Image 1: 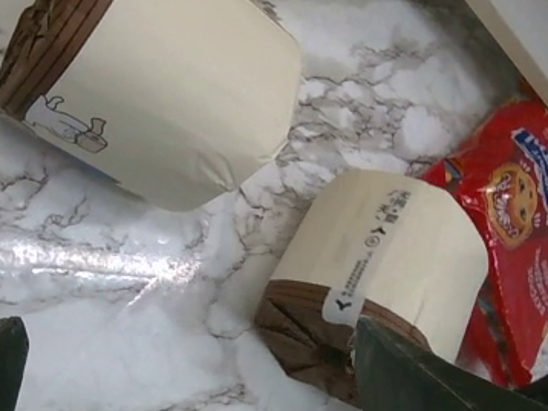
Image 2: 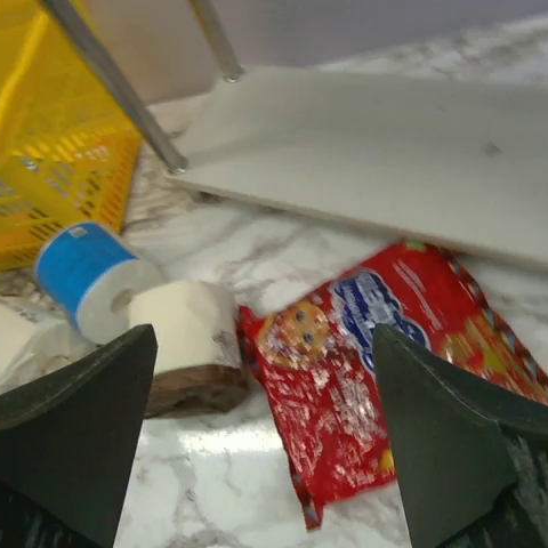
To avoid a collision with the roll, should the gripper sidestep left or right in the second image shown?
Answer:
right
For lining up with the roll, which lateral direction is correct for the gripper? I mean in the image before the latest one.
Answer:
right
